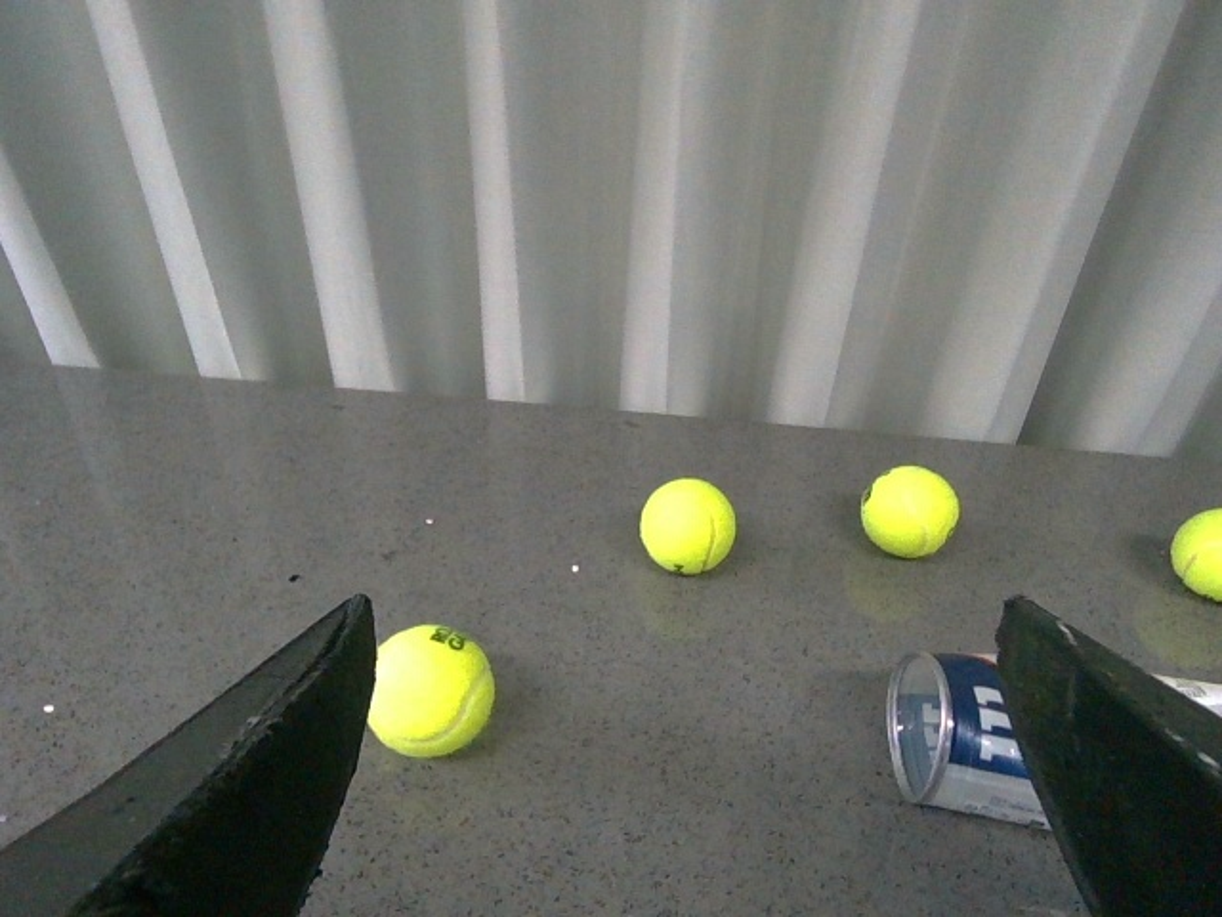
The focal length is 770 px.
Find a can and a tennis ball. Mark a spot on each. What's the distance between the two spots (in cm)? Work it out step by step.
Can: at (957, 759), depth ≈ 36.2 cm
Tennis ball: at (434, 688), depth ≈ 37.9 cm
Offset in the image plane ≈ 25.5 cm
Depth offset = 37.9 - 36.2 = 1.7 cm
Straight-line distance = √(offset in the image plane² + depth offset²) = √(25.5² + 1.7²) = 25.6 cm
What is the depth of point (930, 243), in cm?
66.8
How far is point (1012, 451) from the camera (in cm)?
73.8
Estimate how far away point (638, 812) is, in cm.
38.3
